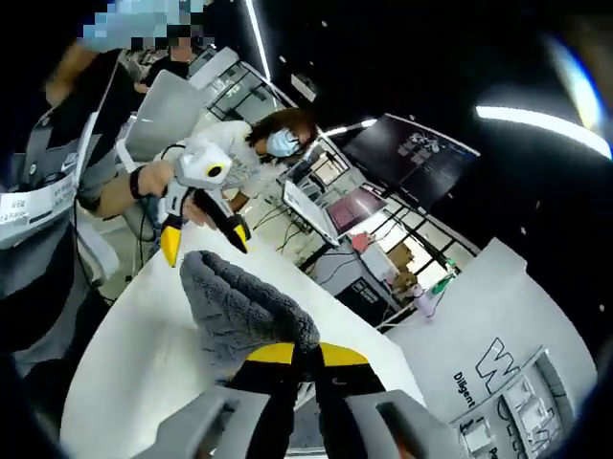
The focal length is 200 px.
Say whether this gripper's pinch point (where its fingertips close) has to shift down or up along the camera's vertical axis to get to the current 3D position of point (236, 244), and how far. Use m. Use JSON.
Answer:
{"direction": "up", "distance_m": 0.059}

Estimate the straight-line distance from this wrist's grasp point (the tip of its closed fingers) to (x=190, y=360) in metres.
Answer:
0.185

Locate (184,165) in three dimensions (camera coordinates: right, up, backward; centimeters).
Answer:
(-17.6, 11.5, -23.3)

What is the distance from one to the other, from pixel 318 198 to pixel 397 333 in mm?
3663

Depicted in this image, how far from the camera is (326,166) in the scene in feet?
19.382

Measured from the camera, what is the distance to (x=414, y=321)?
8.180 feet

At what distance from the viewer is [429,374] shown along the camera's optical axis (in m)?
1.922

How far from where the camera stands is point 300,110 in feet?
2.207

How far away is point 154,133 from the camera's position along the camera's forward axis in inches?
24.41

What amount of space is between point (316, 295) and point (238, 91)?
6.671 meters

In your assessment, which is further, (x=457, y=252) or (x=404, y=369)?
(x=457, y=252)

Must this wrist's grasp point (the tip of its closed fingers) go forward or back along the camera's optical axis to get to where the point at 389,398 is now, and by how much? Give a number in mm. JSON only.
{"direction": "back", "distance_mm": 76}

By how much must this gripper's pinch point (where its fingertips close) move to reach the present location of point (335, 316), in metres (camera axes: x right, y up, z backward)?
(0.080, -0.176, -0.501)

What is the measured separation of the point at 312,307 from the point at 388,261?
1866 millimetres

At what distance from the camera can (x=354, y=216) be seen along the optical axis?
2.493ft

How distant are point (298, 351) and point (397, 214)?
17.786ft

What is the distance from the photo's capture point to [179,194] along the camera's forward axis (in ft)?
0.790

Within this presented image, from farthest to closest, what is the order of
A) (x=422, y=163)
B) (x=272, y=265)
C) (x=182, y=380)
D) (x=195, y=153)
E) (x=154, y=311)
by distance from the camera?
(x=422, y=163) → (x=272, y=265) → (x=195, y=153) → (x=154, y=311) → (x=182, y=380)

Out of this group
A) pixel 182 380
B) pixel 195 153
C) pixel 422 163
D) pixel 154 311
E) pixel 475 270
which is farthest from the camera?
pixel 475 270

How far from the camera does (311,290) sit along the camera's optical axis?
62.4 cm

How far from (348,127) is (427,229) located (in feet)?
10.308

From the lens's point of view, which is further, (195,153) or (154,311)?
(195,153)

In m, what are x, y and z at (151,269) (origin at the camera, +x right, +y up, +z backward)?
(-0.221, -0.033, -0.223)

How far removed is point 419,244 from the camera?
3.971 metres

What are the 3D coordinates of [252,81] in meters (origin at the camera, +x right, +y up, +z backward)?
(-1.696, 5.054, -4.480)

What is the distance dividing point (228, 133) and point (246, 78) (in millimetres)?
6274

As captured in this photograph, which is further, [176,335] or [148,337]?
[176,335]
